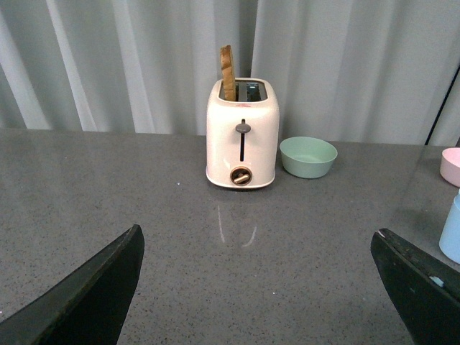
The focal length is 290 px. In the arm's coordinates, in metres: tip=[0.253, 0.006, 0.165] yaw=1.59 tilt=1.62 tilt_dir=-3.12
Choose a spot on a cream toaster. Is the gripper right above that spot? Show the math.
Cream toaster: pixel (241, 134)
Where the gripper would land: below the image
Error right in the image: about 0.014 m
Error up in the image: about 0.369 m
Image right, in the arm's axes = (cos(yaw), sin(yaw)) = (cos(1.59), sin(1.59)) = (-0.019, 1.000)
Image up, in the arm's axes = (-sin(yaw), cos(yaw)) = (-1.000, -0.019)
Move = error right * image right + error up * image up = 0.014 * (-0.019, 1.000) + 0.369 * (-1.000, -0.019) = (-0.369, 0.007) m
Target = tip + move = (0.253, 0.006) + (-0.369, 0.007) = (-0.116, 0.013) m
Length of the move = sqrt((-0.369)^2 + 0.007^2) = 0.369 m
Lined up (within 0.02 m)? 0.369 >= 0.02, so no
